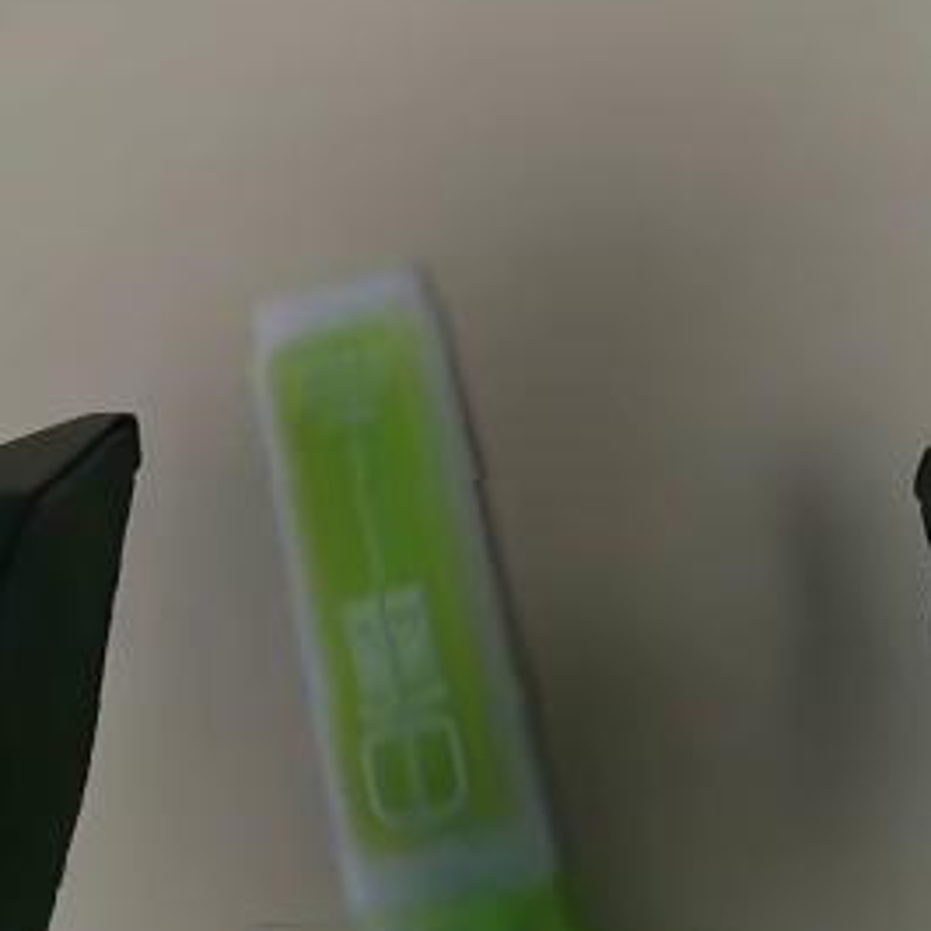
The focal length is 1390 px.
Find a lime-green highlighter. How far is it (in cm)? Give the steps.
Location: (446, 841)
Endpoints: (309, 682), (510, 636)
Apparent size = √((510 - 309)² + (682 - 636)²) = 206 px
True size ≈ 2.5 cm
Depth = focal length · true size / apparent size = 1390 · 2.5 / 206 = 16.9 cm
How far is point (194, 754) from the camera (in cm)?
17.8
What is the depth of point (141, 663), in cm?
18.2
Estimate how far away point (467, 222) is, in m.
0.183
